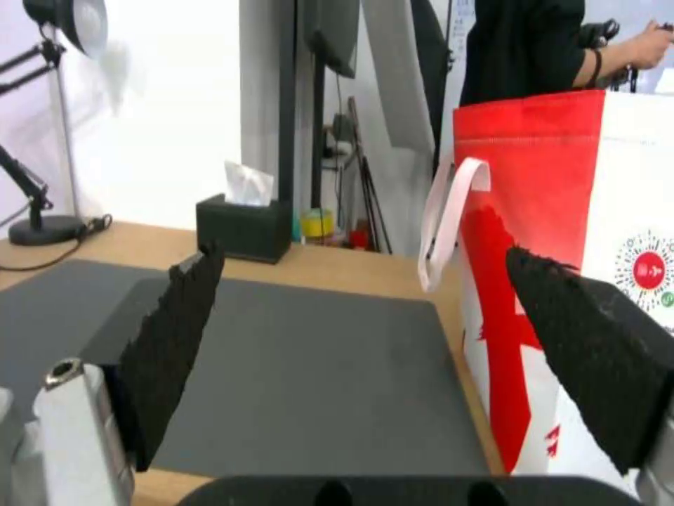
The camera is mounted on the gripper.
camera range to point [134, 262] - 76.6 cm
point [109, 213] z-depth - 102.3 cm
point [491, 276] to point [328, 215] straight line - 89.5 cm
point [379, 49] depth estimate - 192.9 cm
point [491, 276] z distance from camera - 33.6 cm
